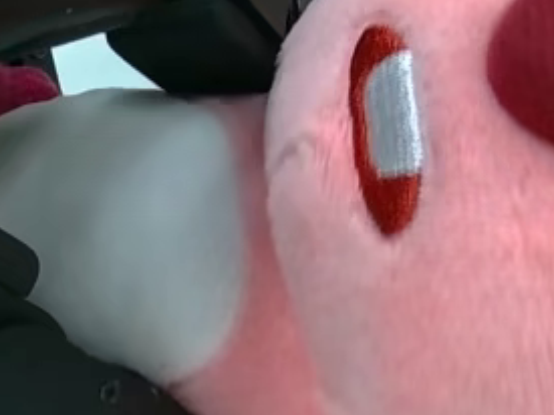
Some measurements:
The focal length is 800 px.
Input: What's the camera's distance to the spot at column 432, row 268?
Output: roughly 8.2 centimetres
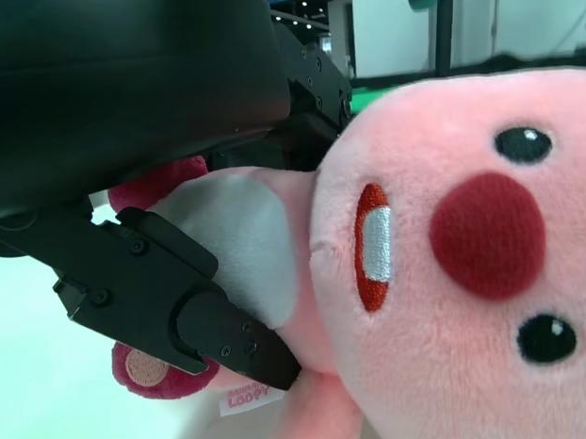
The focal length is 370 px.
Input: What's the camera's distance to the doll at column 443, row 277?
Output: roughly 7.0 centimetres
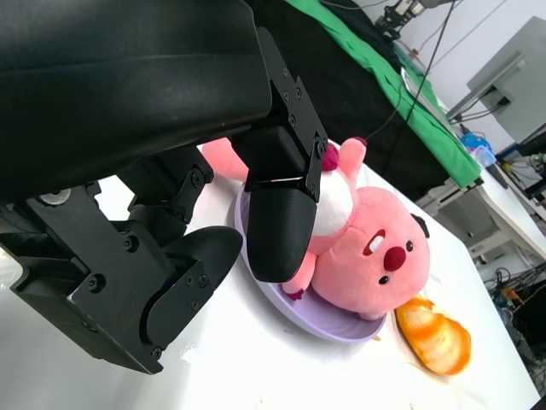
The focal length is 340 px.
Input: What's the camera's distance to the doll at column 375, row 248?
Output: roughly 28.1 centimetres
